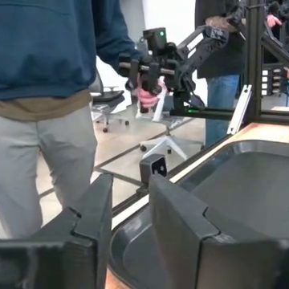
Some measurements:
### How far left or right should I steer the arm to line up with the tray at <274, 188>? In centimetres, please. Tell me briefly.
24.9 centimetres to the right.

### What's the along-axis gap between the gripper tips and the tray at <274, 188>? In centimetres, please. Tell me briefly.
26.6 centimetres in the pointing direction.

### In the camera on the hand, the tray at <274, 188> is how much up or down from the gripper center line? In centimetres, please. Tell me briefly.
15.6 centimetres down in the wrist view.

